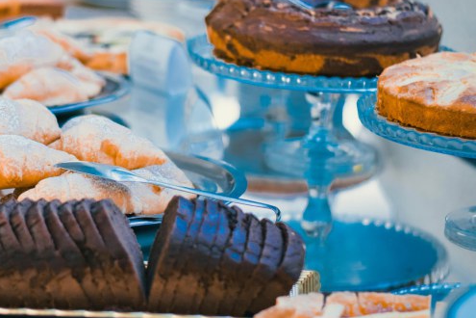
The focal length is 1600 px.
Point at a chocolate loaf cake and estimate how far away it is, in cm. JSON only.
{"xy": [81, 258], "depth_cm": 128.0}
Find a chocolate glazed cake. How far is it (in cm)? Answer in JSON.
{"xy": [323, 33], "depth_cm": 163.7}
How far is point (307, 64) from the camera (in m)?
1.644
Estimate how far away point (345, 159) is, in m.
1.764
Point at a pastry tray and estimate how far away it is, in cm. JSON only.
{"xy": [122, 316], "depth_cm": 128.0}
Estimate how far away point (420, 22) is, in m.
1.670
